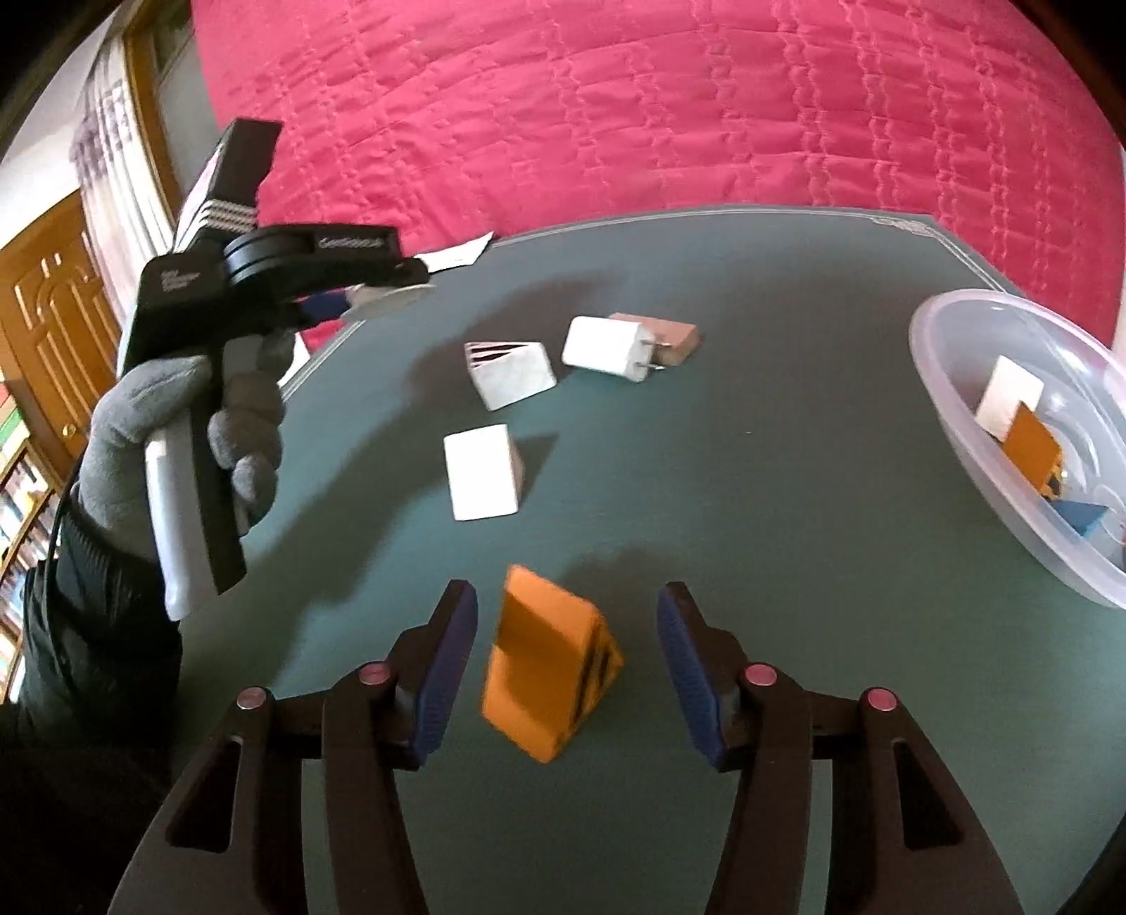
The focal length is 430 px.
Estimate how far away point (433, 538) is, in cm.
19.7
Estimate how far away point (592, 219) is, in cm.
52.8
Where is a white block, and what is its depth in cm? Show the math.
Location: (483, 459)
Edges: (479, 428), (492, 516)
Span in the image = √((492 - 479)² + (516 - 428)²) = 89 px
Real span ≈ 4.0 cm
Distance = focal length × real span / span in the image = 430 × 4.0 / 89 = 19.3 cm
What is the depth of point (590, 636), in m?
0.110
